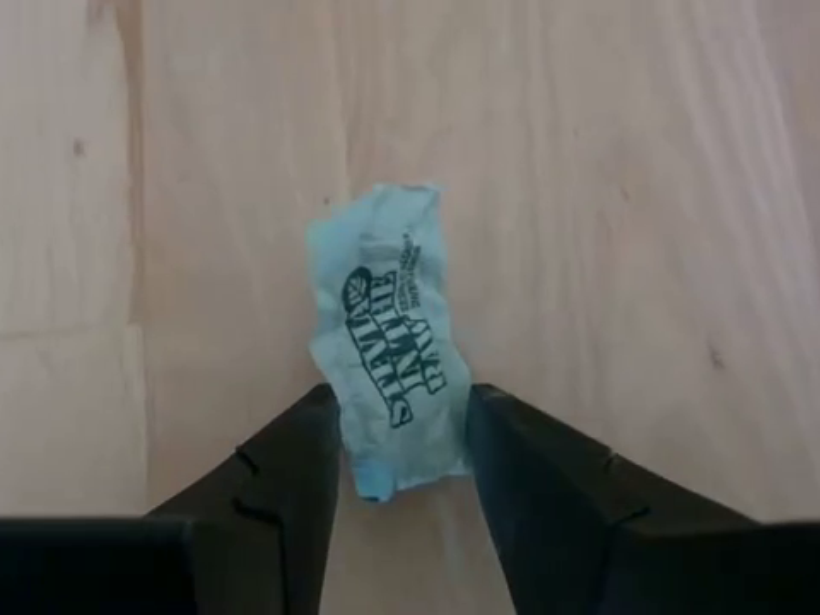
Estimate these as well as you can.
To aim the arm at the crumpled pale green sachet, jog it 0.3 cm left and 1.2 cm up.
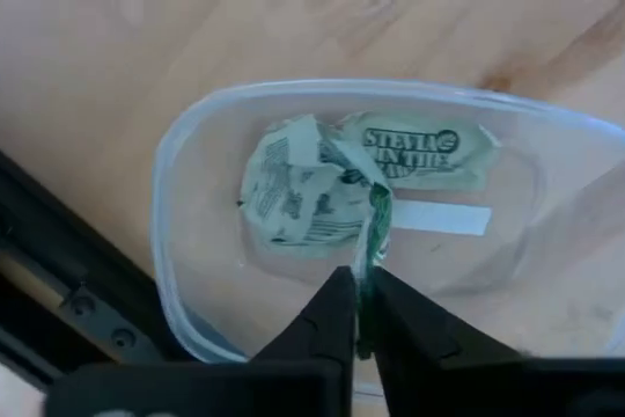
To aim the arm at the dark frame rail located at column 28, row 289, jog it 14.8 cm left and 3.8 cm down.
